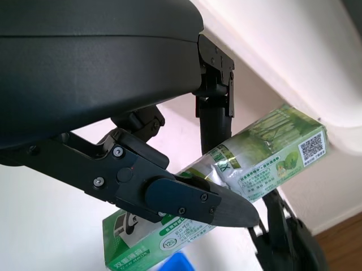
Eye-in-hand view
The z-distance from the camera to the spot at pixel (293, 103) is 61.5 cm.
